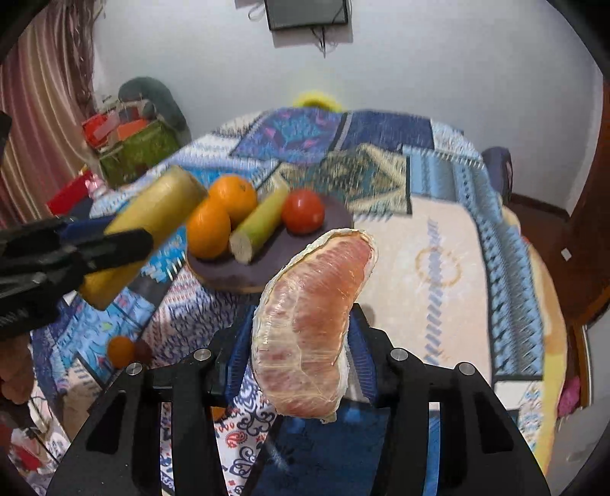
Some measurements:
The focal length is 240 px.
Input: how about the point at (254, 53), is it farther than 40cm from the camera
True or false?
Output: True
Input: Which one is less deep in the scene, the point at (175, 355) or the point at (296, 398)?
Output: The point at (296, 398)
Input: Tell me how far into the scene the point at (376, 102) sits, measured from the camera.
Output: Roughly 102cm
